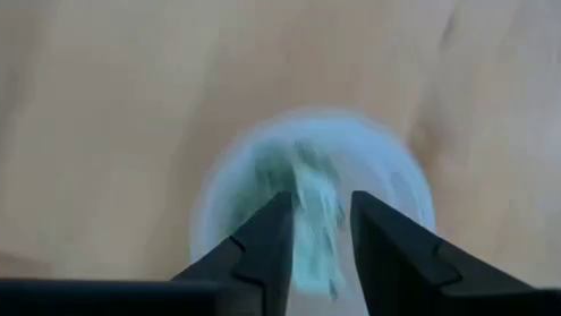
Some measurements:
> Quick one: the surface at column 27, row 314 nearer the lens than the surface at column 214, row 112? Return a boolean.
True
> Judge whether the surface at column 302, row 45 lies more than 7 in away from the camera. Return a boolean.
True
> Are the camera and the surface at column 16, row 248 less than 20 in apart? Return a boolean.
True
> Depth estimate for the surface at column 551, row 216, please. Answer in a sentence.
The depth at the surface at column 551, row 216 is 11.0 in.
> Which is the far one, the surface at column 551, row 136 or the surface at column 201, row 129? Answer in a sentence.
As for the surface at column 551, row 136 and the surface at column 201, row 129, the farther away is the surface at column 551, row 136.
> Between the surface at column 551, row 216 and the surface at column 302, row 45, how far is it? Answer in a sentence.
A straight line from the surface at column 302, row 45 to the surface at column 551, row 216 would be 9.0 in long.
